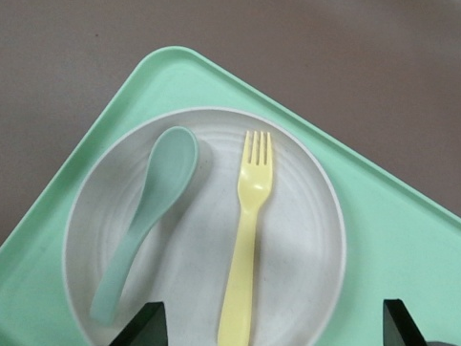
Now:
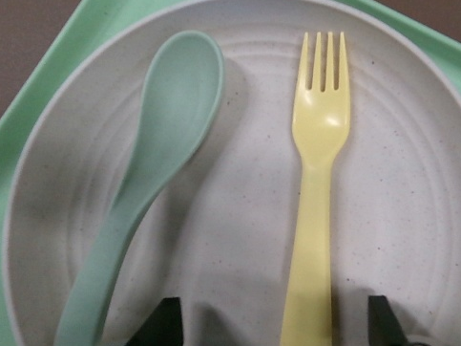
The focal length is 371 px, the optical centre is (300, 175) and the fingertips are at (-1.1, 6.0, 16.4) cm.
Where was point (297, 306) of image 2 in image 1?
[233, 293]
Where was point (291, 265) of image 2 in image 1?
[231, 269]
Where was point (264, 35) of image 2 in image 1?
[224, 128]
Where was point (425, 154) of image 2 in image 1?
[314, 207]
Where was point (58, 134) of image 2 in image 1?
[96, 182]
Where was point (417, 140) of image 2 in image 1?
[310, 198]
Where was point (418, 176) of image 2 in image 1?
[310, 219]
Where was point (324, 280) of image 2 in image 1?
[250, 279]
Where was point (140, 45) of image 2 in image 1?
[149, 132]
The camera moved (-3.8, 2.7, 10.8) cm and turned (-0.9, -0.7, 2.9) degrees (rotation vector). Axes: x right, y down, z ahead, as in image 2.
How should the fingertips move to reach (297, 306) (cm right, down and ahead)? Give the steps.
Same point in image 1: (233, 293)
Lens distortion: small
With the camera's turn undone = (233, 293) rotated by (0.9, 0.7, -2.9) degrees = (244, 289)
Shift in x = 244 - 297 = -53 px
Pixels from centre = 244 - 300 = -56 px
Depth = (focal length * move right - pixels from centre * move ahead) / shift = (371 * (-3.8) - (-56) * 10.8) / (-53) = (-1409.8 - (-604.8)) / (-53) = -805 / (-53) = 15.2 cm
Right of the camera = (x - centre x) * depth / focal length = (297 - 300) * 15.2 / 371 = -0.1 cm
Down from the camera = (y - centre y) * depth / focal length = (306 - 175) * 15.2 / 371 = 5.4 cm
Offset = (right, down, depth) - fingertips = (-0.1, 5.4, 15.2) - (-1.1, 6.0, 16.4) = (1.0, -0.6, -1.2) cm
Between the fingers? yes
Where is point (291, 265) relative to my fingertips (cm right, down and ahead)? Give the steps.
Same point in image 1: (231, 269)
Lens distortion: small
With the camera's turn undone = (231, 269) rotated by (0.9, 0.7, -2.9) degrees = (241, 266)
Shift in x = 241 - 291 = -50 px
Pixels from centre = 241 - 300 = -59 px
Depth = (focal length * move right - pixels from centre * move ahead) / shift = (371 * (-3.8) - (-59) * 10.8) / (-50) = (-1409.8 - (-637.2)) / (-50) = -772.6 / (-50) = 15.5 cm
Right of the camera = (x - centre x) * depth / focal length = (291 - 300) * 15.5 / 371 = -0.4 cm
Down from the camera = (y - centre y) * depth / focal length = (265 - 175) * 15.5 / 371 = 3.8 cm
Offset = (right, down, depth) - fingertips = (-0.4, 3.8, 15.5) - (-1.1, 6.0, 16.4) = (0.7, -2.2, -0.9) cm
Between the fingers? no
